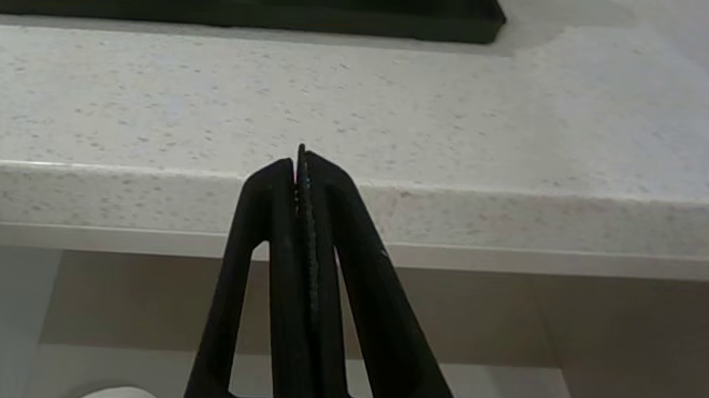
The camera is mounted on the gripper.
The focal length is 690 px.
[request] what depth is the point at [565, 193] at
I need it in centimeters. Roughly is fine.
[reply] ~36 centimeters
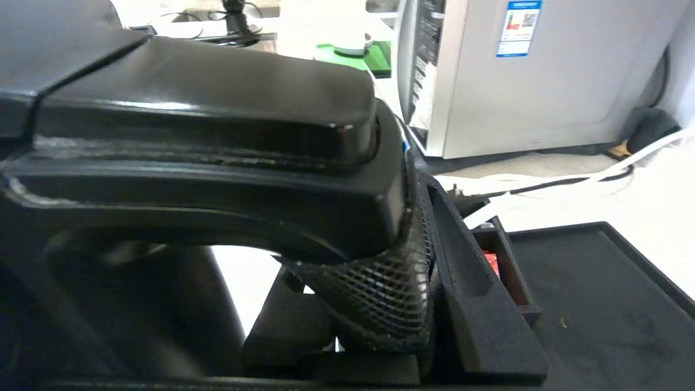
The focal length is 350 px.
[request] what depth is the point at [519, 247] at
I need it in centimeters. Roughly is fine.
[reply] ~40 centimeters
